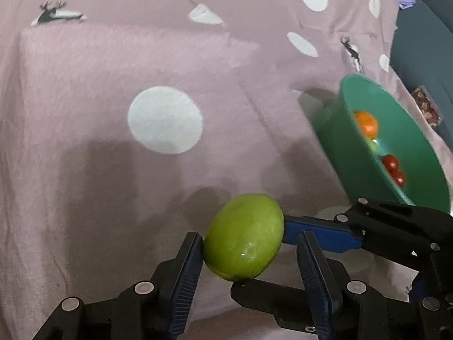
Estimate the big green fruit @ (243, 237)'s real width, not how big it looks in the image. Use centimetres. 3.3 centimetres, roughly.
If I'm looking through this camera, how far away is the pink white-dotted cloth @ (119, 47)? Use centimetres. Estimated at 20.1 centimetres.
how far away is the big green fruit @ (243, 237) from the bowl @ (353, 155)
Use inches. approx 5.8 inches
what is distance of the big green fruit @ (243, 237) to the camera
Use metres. Depth: 0.108 metres.
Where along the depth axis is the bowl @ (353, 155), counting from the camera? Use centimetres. Roughly 21.5 centimetres.
